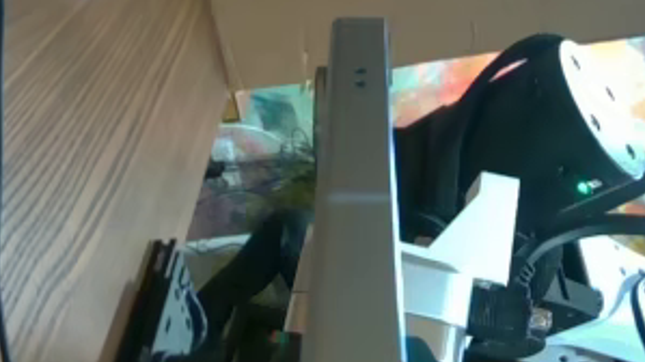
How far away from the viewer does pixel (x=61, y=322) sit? 17.9 inches
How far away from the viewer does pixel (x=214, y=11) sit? 35.6 inches
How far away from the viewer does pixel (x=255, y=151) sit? 101.1 inches
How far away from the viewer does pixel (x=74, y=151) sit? 19.1 inches
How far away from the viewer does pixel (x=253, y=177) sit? 100.1 inches
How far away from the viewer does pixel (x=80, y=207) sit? 19.3 inches
